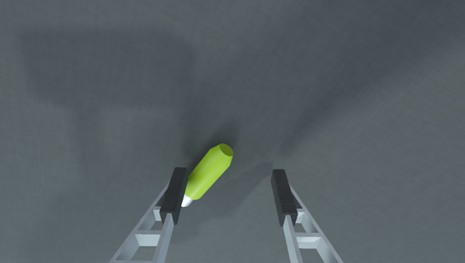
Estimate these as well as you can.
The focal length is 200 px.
What's the horizontal offset of the plug at (x=207, y=172) from the tool tip in this view?
1.2 cm to the left
How far left or right should I steer the arm to line up with the spot at pixel (x=203, y=14)?
1.0 cm to the left
How far does the hand have to reach forward to get level with the spot at pixel (x=48, y=139)?
0.7 cm
